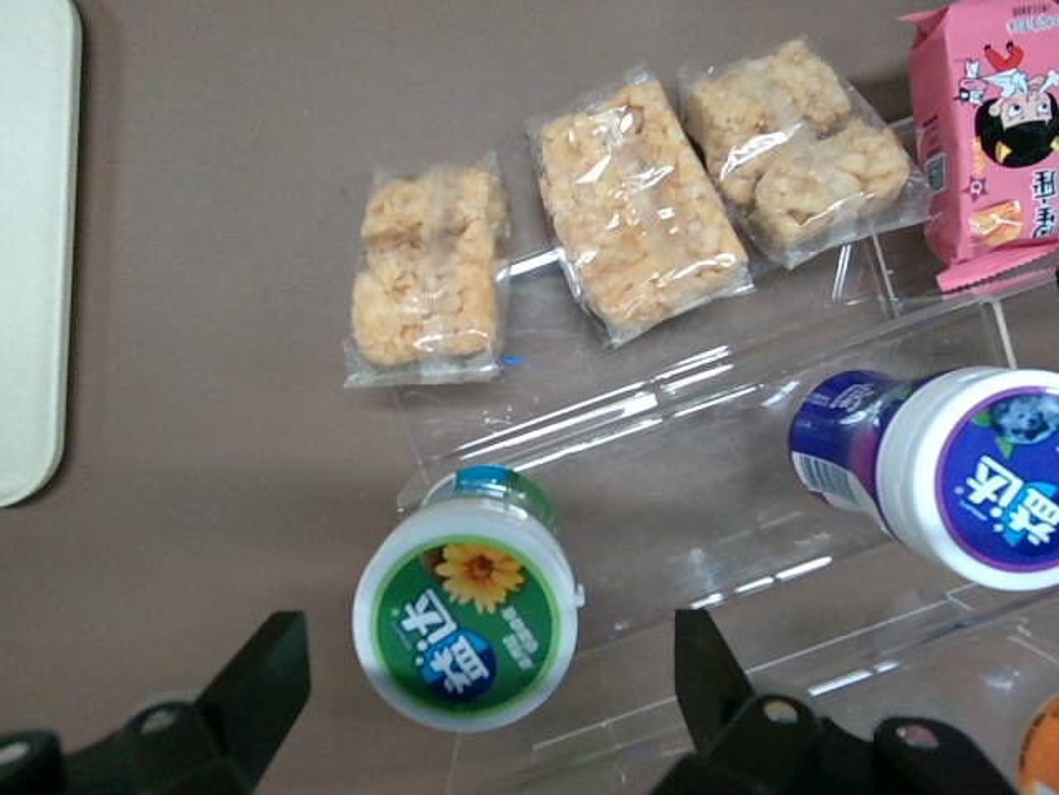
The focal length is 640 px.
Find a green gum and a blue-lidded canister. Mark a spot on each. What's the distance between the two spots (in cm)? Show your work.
Green gum: pixel (469, 615), depth ~ 15.3 cm
Blue-lidded canister: pixel (940, 472), depth ~ 15.3 cm
Gap in the image plane ~ 11.9 cm
Depth gap = 15.3 - 15.3 = 0.0 cm
Straight-line distance = sqrt(gap in the image plane**2 + depth gap**2) = sqrt(11.9**2 + 0.0**2) = 11.9 cm
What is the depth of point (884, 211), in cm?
26.2
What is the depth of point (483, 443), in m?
0.322
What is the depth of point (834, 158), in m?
0.266
